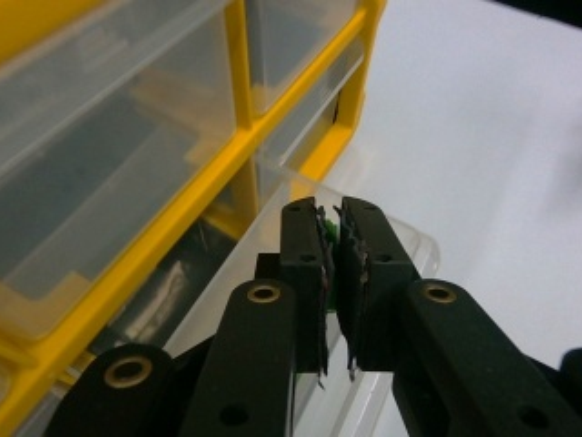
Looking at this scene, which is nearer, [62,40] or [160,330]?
[62,40]

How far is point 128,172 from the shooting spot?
126mm

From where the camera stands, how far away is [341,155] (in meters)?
0.329

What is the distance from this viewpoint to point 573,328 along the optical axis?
0.258m

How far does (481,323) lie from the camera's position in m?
0.066

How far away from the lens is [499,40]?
1.391 feet

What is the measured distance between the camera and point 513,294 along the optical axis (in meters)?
0.270

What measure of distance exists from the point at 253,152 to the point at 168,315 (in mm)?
126

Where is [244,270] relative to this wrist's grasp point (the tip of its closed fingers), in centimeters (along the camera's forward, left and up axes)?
(5.8, 3.0, -1.5)

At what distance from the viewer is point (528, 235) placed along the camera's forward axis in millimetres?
295

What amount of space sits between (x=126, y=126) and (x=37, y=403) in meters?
0.093

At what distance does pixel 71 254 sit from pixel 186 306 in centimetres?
14.0

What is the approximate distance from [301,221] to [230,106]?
8.2 centimetres

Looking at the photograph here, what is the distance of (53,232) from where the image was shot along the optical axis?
0.110 metres

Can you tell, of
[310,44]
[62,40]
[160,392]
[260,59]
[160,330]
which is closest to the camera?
[160,392]

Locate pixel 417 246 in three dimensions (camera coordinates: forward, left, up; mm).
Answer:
(168, -54, -12)

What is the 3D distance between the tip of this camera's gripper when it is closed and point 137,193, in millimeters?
68

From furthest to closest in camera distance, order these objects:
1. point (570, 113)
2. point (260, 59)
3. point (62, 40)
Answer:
point (570, 113) > point (260, 59) > point (62, 40)

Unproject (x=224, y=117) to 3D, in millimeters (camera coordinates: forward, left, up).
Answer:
(161, 27, 41)

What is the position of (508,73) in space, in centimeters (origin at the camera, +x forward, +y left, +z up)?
(39.5, -21.9, 14.6)

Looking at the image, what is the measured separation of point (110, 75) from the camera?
0.093 m

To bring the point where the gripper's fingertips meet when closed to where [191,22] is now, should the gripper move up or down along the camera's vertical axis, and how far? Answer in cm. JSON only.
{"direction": "up", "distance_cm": 6.2}

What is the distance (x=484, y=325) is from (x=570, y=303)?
10.23 inches

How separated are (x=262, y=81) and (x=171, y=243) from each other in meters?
0.078

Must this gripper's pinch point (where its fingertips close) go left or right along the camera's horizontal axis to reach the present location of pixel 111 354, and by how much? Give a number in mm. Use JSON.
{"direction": "left", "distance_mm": 38}

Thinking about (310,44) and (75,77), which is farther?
(310,44)

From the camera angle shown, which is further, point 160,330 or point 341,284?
point 160,330
